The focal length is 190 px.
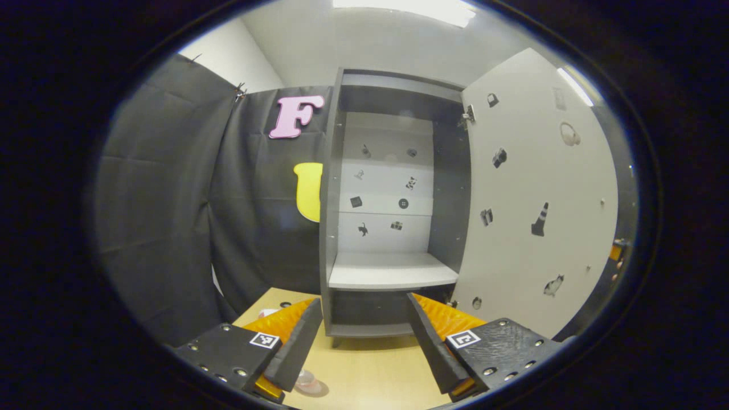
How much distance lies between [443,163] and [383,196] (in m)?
0.263

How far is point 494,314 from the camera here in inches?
9.23

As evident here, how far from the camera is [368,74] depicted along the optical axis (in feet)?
1.208

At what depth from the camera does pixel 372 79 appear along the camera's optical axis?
1.220 feet

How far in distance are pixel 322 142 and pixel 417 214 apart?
603mm

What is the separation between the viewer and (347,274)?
1.508ft

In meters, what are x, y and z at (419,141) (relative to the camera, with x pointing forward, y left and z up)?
(0.669, -0.228, 0.305)

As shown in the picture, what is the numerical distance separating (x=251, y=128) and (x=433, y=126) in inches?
37.72

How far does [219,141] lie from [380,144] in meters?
0.931

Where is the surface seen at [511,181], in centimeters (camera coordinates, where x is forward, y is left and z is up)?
(25.9, -28.5, 5.7)

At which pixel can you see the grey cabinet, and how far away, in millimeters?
[393, 277], 450 millimeters

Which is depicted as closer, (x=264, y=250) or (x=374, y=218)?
(x=374, y=218)

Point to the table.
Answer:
[370,370]

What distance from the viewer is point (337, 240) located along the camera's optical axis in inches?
23.76

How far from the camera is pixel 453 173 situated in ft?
1.688

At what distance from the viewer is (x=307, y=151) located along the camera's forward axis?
83.8 centimetres

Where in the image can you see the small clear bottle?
(306, 380)

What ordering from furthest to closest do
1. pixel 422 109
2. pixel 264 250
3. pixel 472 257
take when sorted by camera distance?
pixel 264 250 > pixel 422 109 > pixel 472 257

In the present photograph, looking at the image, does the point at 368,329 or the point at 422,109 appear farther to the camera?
the point at 422,109

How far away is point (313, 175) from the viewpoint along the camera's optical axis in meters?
0.824
